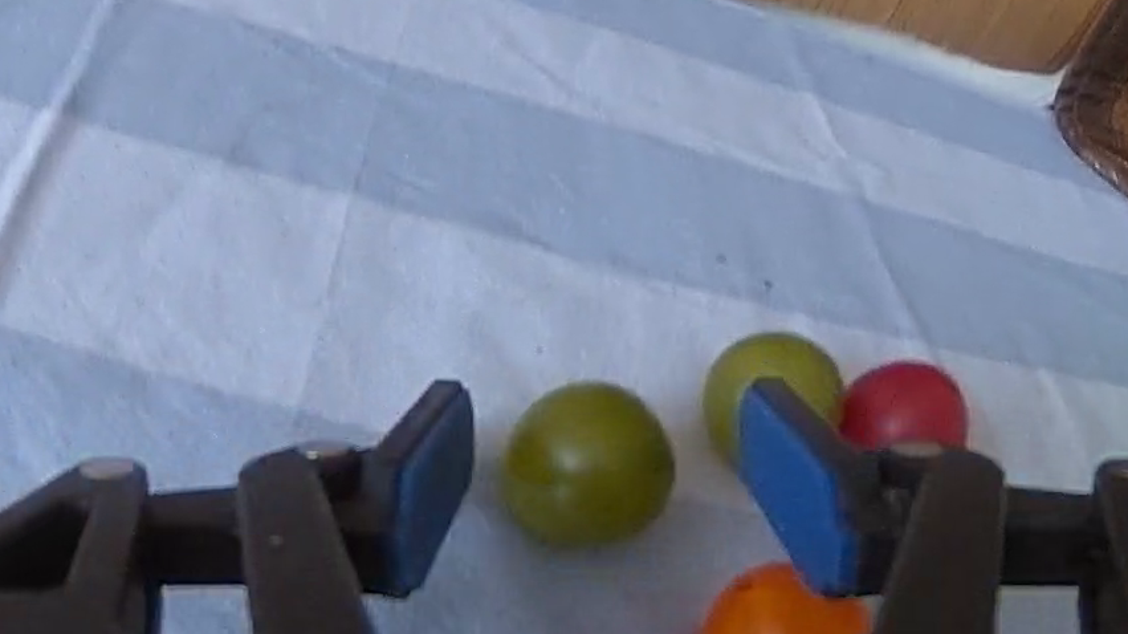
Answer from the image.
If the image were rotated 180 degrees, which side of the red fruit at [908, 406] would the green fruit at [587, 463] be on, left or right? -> right
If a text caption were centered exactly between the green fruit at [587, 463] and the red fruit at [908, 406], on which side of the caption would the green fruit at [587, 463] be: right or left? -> left
